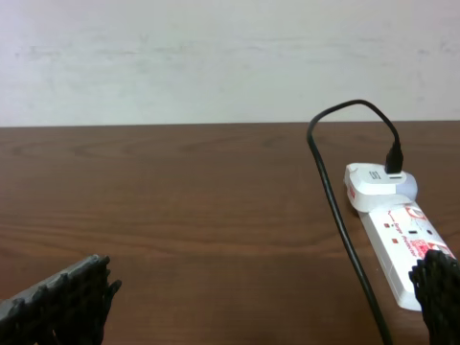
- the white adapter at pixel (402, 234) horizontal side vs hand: right
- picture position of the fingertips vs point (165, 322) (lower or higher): higher
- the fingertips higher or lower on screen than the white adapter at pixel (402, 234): lower
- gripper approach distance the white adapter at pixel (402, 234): 0.181 m
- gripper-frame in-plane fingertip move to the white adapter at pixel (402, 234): 0.144 m right, then 0.112 m down
